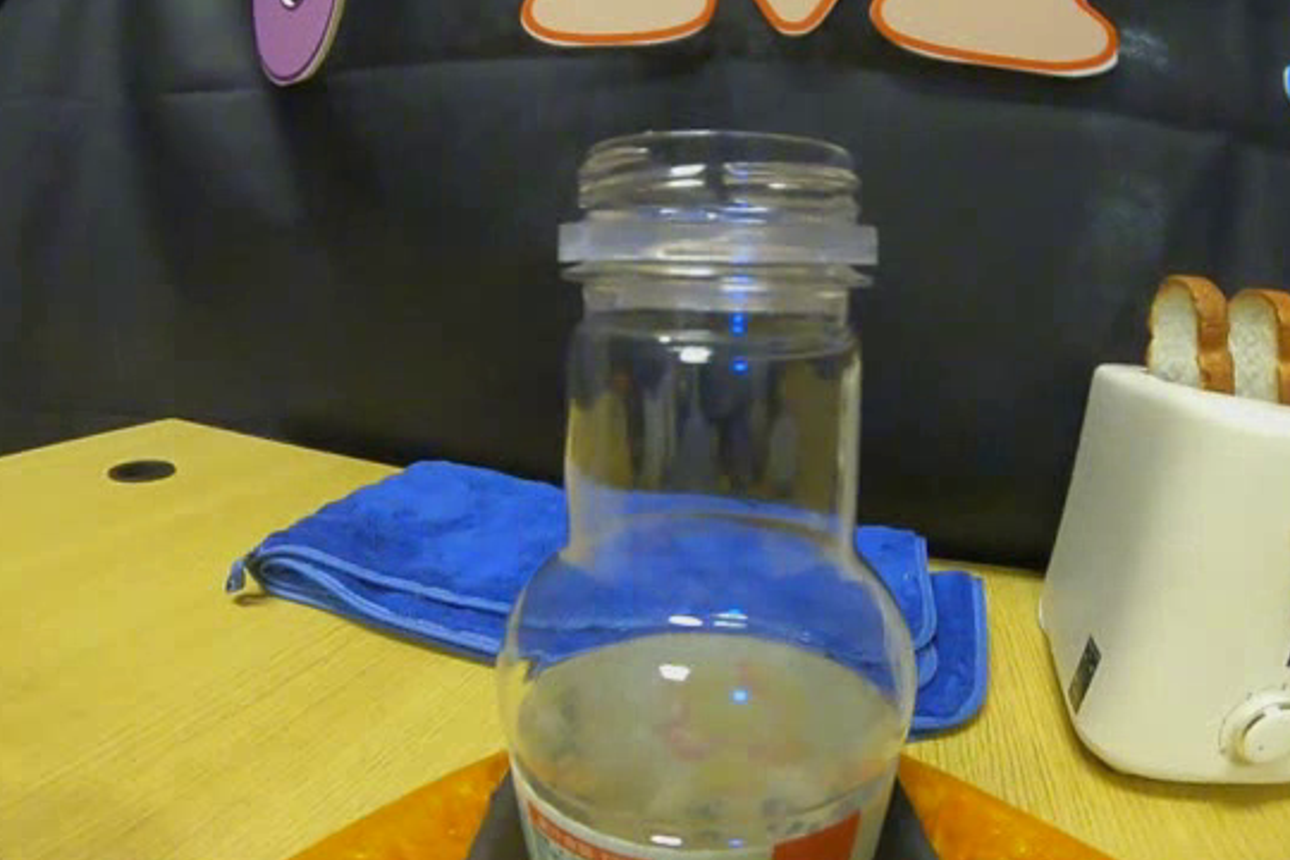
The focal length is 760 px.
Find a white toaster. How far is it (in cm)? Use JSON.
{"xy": [1255, 510], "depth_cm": 20.2}
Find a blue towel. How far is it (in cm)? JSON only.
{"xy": [416, 553], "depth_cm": 36.5}
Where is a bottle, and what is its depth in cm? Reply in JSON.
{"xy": [703, 665], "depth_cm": 8.7}
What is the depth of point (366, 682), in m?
0.277
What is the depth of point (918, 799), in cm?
11.7
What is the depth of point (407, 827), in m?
0.103
